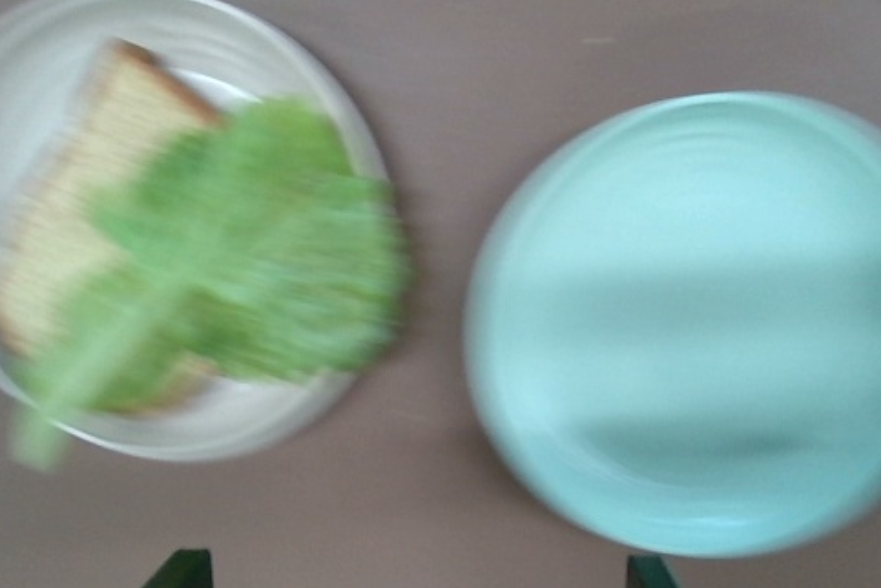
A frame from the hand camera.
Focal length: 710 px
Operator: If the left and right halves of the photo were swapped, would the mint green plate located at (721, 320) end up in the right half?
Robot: No
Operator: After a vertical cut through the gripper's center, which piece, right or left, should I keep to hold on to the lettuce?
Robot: Left
